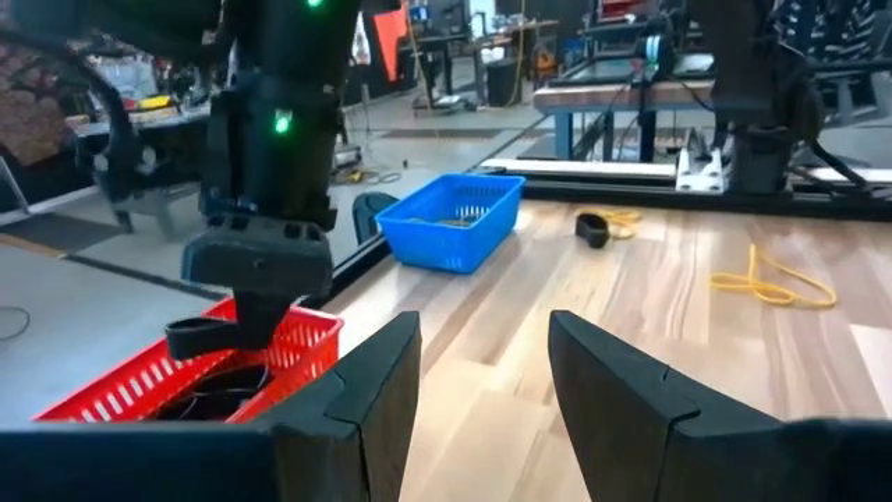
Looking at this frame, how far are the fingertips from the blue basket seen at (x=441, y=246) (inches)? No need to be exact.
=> About 13 in from the blue basket seen at (x=441, y=246).
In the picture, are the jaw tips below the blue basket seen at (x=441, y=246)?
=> Yes.
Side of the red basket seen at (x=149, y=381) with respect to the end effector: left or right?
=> left
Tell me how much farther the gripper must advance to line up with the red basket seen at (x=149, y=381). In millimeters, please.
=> The red basket seen at (x=149, y=381) is 149 mm ahead.
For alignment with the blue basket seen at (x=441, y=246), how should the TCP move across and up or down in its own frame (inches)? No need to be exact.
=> The alignment correction needed for the blue basket seen at (x=441, y=246) in gripper coordinates is 1 in left and 3 in down.
